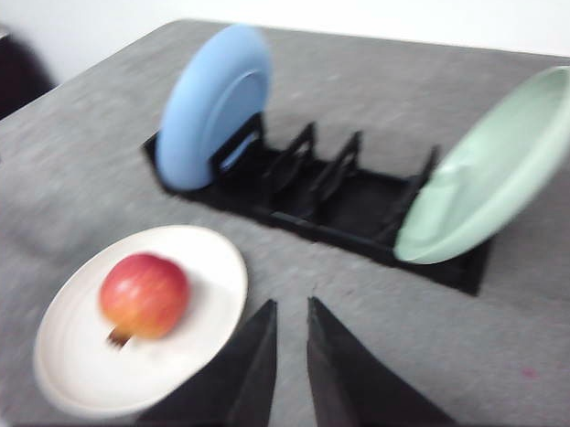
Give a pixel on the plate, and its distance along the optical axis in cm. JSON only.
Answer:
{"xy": [215, 260], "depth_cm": 44.5}

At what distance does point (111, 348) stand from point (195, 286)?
9.7 cm

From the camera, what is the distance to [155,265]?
0.379 metres

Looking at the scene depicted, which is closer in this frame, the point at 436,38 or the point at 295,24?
the point at 436,38

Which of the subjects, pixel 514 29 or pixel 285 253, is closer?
pixel 285 253

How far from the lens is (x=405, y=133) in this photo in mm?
573

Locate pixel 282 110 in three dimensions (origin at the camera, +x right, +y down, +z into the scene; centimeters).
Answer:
(-0.4, -16.8, 67.2)

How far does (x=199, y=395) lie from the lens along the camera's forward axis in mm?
74

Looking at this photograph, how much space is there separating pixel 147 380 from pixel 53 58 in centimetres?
157.7

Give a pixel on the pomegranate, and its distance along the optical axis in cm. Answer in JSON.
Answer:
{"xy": [145, 296], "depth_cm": 36.5}

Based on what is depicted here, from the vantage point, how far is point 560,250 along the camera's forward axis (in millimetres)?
399

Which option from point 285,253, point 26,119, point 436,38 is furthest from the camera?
point 26,119

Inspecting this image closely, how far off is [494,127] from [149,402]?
39.3 cm

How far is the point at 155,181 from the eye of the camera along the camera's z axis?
59.1 centimetres

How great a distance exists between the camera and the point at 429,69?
68.0 cm

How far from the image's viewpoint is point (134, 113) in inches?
29.26

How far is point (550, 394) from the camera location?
31.2cm

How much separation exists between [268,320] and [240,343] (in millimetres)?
15

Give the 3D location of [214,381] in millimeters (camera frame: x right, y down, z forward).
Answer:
(-13, 32, 79)
